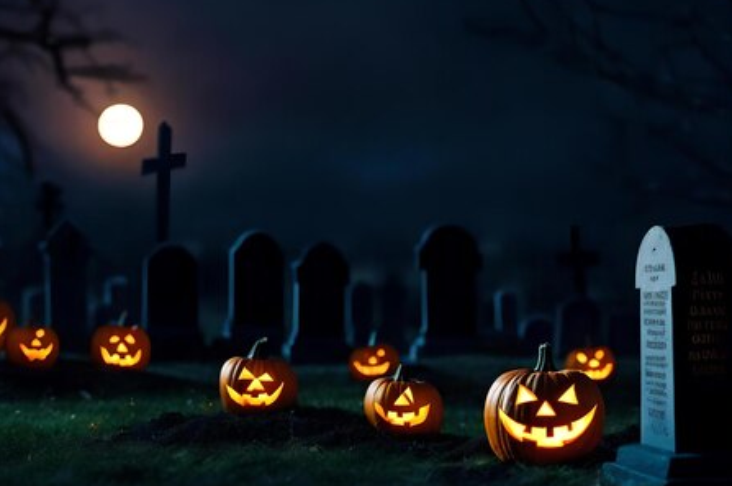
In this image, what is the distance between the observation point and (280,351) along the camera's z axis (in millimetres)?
18495

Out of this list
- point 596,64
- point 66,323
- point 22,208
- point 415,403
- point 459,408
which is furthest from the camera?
point 22,208

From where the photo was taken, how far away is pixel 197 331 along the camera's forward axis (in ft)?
56.9

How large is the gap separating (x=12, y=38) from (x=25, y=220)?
14668 mm

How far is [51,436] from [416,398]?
3.32 m

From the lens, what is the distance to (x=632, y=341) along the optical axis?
70.2 ft

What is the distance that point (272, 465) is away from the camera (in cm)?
794

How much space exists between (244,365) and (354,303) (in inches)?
498

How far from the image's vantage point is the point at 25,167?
24.8 m

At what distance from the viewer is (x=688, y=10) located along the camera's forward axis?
23239 mm

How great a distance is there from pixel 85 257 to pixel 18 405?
6.19m

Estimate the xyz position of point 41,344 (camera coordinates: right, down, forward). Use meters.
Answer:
(-4.31, 1.35, 14.19)

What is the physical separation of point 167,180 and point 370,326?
7755mm

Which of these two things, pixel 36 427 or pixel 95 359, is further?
pixel 95 359

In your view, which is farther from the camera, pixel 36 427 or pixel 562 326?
pixel 562 326

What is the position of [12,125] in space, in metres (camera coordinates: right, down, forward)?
(-8.20, -2.73, 24.63)

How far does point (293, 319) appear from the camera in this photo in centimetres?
1788

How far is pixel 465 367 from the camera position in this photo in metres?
15.9

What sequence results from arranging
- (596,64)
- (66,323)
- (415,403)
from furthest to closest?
(596,64), (66,323), (415,403)

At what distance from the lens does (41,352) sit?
46.5 ft

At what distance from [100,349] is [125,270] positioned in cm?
2276

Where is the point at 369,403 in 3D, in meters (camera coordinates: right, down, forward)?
(0.03, 1.46, 9.83)
